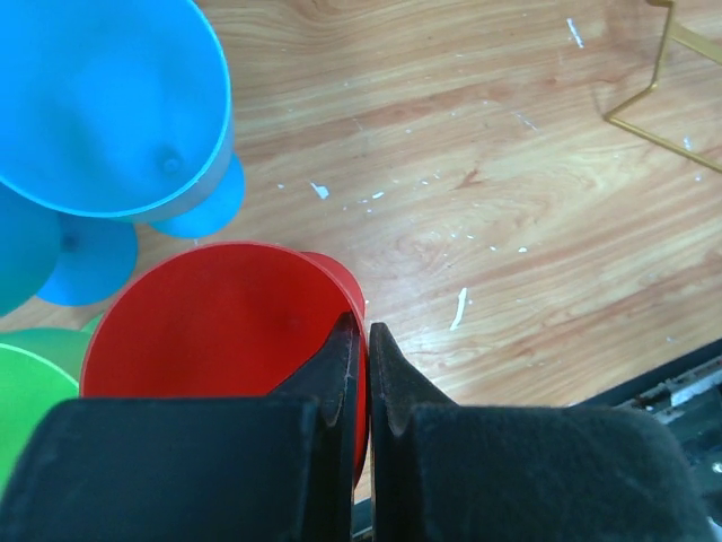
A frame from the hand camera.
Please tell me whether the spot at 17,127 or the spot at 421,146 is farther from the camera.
spot at 421,146
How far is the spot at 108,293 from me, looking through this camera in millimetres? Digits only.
284
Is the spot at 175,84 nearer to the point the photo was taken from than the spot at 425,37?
yep
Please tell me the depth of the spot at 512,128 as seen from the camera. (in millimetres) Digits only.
350
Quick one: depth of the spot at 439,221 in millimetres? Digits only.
336
